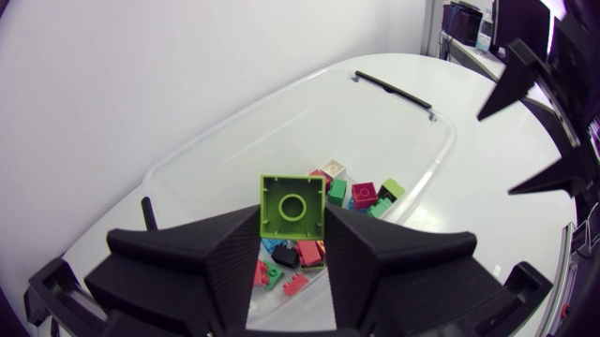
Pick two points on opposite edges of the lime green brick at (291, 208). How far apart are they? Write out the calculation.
Physical size: about 3.1 cm
Opposite edges: (291, 239), (292, 176)
Size in pixels = sqrt((292 - 291)^2 + (239 - 176)^2) = 63 px
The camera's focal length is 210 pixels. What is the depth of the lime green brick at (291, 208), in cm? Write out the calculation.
Depth = focal length * physical size / size in pixels = 210 * 3.1 / 63 = 10.3 cm
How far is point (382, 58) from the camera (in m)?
0.667
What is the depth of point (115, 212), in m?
0.368
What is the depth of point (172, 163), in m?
0.196
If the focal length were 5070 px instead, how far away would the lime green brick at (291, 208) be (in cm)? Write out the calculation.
Depth = focal length * physical size / size in pixels = 5070 * 3.1 / 63 = 249.5 cm
